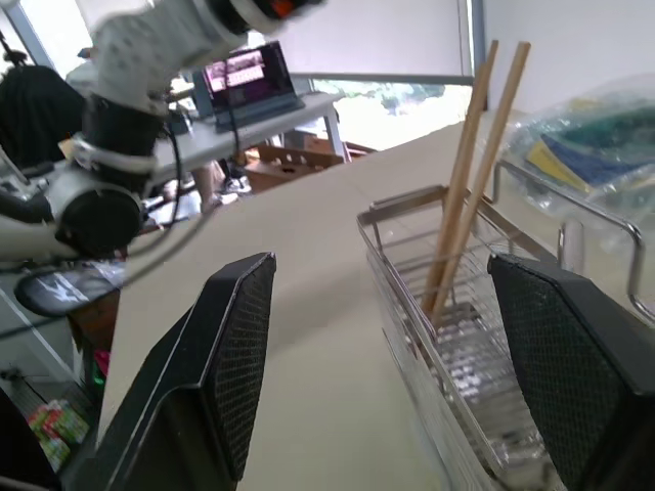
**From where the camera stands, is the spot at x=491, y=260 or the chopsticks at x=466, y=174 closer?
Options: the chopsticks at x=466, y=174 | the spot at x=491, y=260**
the spot at x=491, y=260

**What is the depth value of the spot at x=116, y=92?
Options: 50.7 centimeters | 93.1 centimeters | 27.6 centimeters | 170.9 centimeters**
27.6 centimeters

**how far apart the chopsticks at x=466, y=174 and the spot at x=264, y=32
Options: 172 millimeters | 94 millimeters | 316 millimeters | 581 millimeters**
172 millimeters

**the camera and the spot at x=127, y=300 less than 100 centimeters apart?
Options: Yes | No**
Yes

